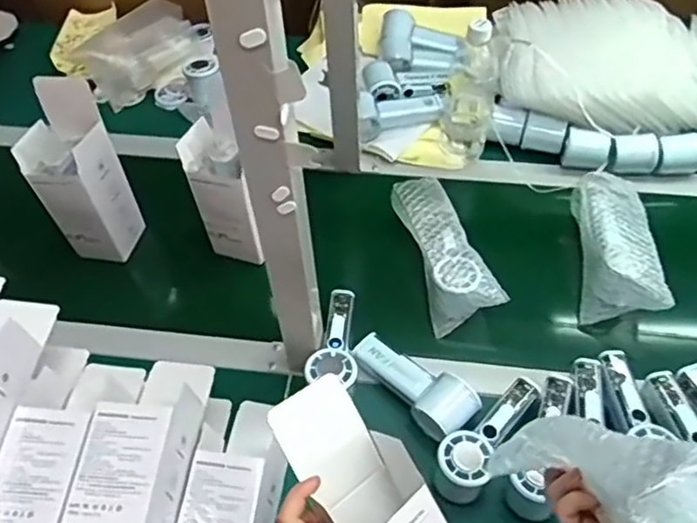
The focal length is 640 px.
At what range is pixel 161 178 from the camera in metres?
1.012

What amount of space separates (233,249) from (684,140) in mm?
640

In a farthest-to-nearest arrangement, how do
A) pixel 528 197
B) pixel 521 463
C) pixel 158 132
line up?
pixel 158 132, pixel 528 197, pixel 521 463

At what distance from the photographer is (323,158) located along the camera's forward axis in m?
0.986

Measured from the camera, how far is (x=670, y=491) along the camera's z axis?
1.209 ft

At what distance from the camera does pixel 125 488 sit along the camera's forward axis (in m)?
0.562

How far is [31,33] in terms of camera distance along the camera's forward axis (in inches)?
48.78

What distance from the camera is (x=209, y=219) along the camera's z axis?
826 mm

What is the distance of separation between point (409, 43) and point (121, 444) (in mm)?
790

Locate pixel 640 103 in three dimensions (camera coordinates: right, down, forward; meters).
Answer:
(0.396, -0.214, 0.873)

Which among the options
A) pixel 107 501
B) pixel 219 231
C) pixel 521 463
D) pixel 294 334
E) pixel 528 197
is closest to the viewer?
pixel 521 463

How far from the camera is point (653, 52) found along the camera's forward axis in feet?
2.939

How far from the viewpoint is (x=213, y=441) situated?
0.680 m

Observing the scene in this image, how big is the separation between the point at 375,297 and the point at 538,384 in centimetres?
40.9

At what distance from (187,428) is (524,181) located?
0.600 meters

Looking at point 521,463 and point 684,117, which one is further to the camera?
point 684,117

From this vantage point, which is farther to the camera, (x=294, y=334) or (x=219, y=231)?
(x=219, y=231)

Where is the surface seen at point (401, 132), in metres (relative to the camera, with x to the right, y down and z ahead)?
(0.083, -0.203, 1.018)

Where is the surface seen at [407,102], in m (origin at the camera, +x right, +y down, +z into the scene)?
(0.092, -0.249, 1.008)

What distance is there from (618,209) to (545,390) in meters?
0.271

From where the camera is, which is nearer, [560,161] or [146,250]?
[560,161]

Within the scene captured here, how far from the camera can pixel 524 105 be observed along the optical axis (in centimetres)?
93.8
